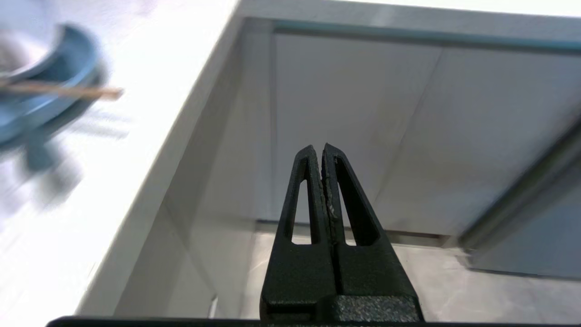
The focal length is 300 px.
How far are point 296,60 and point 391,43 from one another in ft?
0.56

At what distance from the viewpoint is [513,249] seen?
92.1cm

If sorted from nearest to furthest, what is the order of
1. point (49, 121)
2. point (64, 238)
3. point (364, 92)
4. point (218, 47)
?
1. point (64, 238)
2. point (49, 121)
3. point (218, 47)
4. point (364, 92)

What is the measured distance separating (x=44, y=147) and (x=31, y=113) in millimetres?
40

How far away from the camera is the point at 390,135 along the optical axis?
2.262 ft

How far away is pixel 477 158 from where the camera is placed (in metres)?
0.74

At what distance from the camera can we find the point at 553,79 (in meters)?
0.55

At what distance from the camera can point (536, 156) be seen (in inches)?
28.55

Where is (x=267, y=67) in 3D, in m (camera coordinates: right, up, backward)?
(-0.041, 0.191, -0.569)

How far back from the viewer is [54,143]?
258 mm

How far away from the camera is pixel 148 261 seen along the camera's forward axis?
0.893 ft

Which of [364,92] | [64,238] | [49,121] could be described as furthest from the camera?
[364,92]

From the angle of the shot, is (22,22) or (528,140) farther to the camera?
(528,140)

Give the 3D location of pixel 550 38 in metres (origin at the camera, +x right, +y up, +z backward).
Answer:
(0.420, 0.206, -0.467)

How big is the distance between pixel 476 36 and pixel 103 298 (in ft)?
2.03

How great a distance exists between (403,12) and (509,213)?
75.0cm

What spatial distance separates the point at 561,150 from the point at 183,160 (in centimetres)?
85.1

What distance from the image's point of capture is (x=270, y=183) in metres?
0.87

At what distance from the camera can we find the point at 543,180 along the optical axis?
2.491 ft

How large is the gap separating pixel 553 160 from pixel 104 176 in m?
0.94

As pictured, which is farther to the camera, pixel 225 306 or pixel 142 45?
pixel 225 306

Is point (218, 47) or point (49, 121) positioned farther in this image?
point (218, 47)

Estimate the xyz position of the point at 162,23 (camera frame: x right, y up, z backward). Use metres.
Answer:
(-0.185, 0.210, -0.429)
